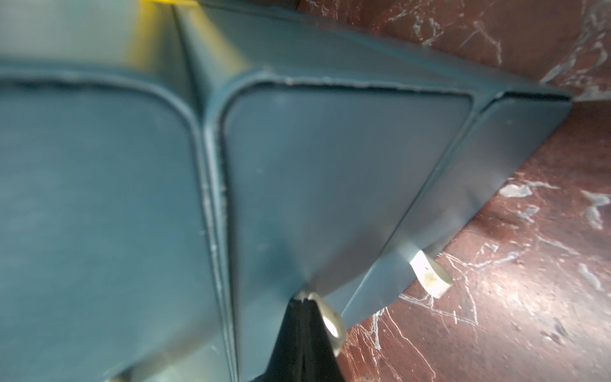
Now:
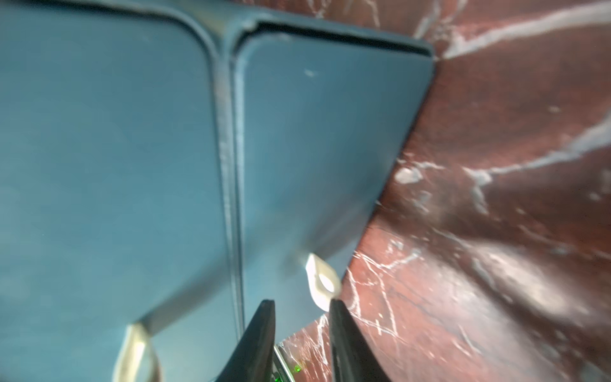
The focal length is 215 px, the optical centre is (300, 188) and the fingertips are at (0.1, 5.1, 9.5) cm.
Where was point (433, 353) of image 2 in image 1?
[520, 340]
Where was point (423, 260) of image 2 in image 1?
[521, 261]
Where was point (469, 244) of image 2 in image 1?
[577, 251]
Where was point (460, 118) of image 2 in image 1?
[584, 151]
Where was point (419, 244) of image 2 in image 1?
[519, 249]
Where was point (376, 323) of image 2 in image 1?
[453, 313]
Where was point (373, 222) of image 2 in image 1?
[466, 227]
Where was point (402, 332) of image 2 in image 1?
[484, 322]
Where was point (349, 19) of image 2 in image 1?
[464, 54]
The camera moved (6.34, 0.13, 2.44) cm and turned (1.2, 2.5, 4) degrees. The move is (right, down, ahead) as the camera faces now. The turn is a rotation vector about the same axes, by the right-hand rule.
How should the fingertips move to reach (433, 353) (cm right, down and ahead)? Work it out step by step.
In image 1: (520, 340)
Lens distortion: small
Without the rotation = (520, 340) rotated by (-1.2, -2.5, -4) degrees = (514, 325)
Parallax in x = 514 - 433 = 81 px
Pixels from centre = 514 - 300 = 214 px
Depth = (focal length * move right - pixels from centre * move ahead) / parallax = (215 * 6.34 - 214 * 2.44) / 81 = (1363.1 - 522.16) / 81 = 840.94 / 81 = 10.4 cm
Right of the camera ≈ 6.5 cm
Down from the camera ≈ 7.5 cm
From the fingertips = (right, down, depth) - fingertips = (6.5, 7.5, 10.4) - (0.1, 5.1, 9.5) = (6.4, 2.4, 0.9) cm
Between the fingers? no
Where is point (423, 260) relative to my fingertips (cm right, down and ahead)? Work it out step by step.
In image 1: (521, 261)
Lens distortion: small
Without the rotation = (521, 261) rotated by (-1.2, -2.5, -4) degrees = (508, 248)
Parallax in x = 508 - 423 = 85 px
Pixels from centre = 508 - 300 = 208 px
Depth = (focal length * move right - pixels from centre * move ahead) / parallax = (215 * 6.34 - 208 * 2.44) / 85 = (1363.1 - 507.52) / 85 = 855.58 / 85 = 10.1 cm
Right of the camera ≈ 5.8 cm
Down from the camera ≈ 3.1 cm
From the fingertips = (right, down, depth) - fingertips = (5.8, 3.1, 10.1) - (0.1, 5.1, 9.5) = (5.7, -2.0, 0.6) cm
Between the fingers? no
